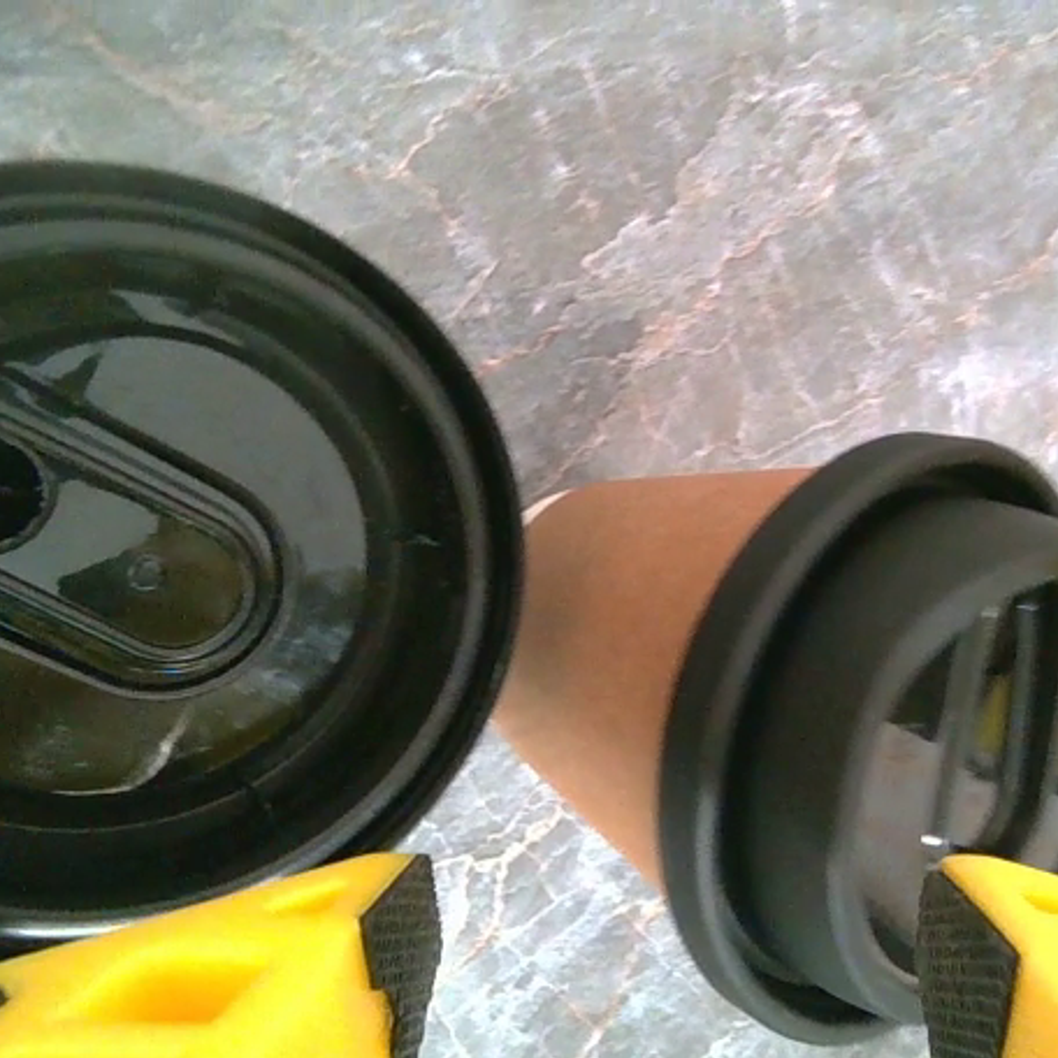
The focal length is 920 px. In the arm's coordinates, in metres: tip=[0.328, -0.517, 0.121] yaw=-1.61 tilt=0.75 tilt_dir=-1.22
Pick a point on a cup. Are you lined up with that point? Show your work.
Cup: at (634, 629)
Spot straight below the gripper: (468, 765)
Offset right in the picture ≈ 0.020 m
Offset up in the picture ≈ 0.019 m
Picture right, in the arm's axes = (cos(yaw), sin(yaw)) = (cos(-1.61), sin(-1.61)) = (-0.039, -0.999)
Picture up, in the arm's axes = (-sin(yaw), cos(yaw)) = (0.999, -0.039)
Move = offset right × picture right + offset up × picture up = 0.020 × (-0.039, -0.999) + 0.019 × (0.999, -0.039) = (0.018, -0.021) m
Target = tip + move = (0.328, -0.517) + (0.018, -0.021) = (0.346, -0.538) m
Length of the move = √(0.018² + (-0.021)²) = 0.028 m
Lined up (within 0.02 m)? 0.028 ≥ 0.02, so no
